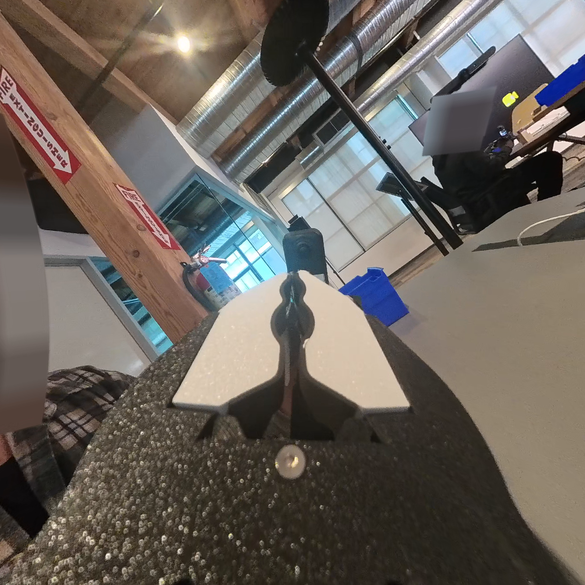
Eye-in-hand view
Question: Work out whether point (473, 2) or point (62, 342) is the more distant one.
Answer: point (473, 2)

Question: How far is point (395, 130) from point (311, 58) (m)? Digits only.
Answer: 4.49

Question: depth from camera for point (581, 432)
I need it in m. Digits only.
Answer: 0.14

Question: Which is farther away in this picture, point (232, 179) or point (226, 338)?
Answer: point (232, 179)

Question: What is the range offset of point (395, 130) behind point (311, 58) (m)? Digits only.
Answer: 3.56

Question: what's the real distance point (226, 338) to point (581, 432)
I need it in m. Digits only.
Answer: 0.21

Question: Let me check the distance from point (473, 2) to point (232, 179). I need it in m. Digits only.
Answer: 4.52

